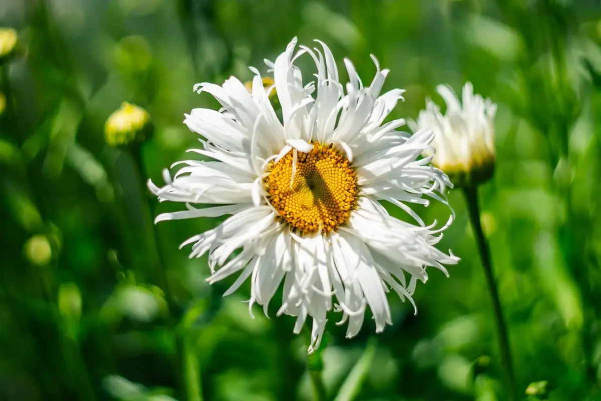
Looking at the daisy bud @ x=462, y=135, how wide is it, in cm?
3
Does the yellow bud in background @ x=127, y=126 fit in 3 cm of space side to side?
yes
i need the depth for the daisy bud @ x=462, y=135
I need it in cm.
27
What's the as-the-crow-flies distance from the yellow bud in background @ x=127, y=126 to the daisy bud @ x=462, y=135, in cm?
11
